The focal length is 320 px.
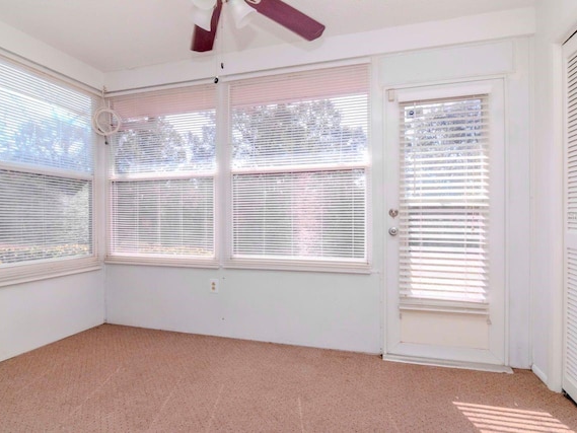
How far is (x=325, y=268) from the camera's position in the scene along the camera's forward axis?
2.48 metres

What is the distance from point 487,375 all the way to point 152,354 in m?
2.32

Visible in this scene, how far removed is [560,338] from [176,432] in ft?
7.08

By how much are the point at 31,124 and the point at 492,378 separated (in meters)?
3.73

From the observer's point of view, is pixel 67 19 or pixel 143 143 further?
pixel 143 143

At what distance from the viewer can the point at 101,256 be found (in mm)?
3081

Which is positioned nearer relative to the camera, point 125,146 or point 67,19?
point 67,19

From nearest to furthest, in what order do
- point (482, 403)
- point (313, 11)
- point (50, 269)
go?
point (482, 403), point (313, 11), point (50, 269)

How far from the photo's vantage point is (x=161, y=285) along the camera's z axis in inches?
115

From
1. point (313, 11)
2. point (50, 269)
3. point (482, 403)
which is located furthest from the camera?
point (50, 269)

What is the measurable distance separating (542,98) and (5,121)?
3642mm

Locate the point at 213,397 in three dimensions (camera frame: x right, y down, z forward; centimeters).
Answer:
(-43, 103, 183)

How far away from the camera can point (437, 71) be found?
7.44 ft

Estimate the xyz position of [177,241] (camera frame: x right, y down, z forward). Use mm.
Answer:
(-994, 228, 2883)

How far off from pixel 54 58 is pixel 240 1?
204cm

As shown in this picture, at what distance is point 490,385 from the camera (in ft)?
6.32

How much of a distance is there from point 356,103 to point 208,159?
1.32 m

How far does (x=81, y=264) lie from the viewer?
288 centimetres

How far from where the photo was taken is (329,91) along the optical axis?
2.49 metres

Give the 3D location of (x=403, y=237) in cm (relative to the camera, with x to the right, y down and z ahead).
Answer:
(84, 16, 233)

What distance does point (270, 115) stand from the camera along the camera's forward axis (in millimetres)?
2626

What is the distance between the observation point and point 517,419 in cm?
162
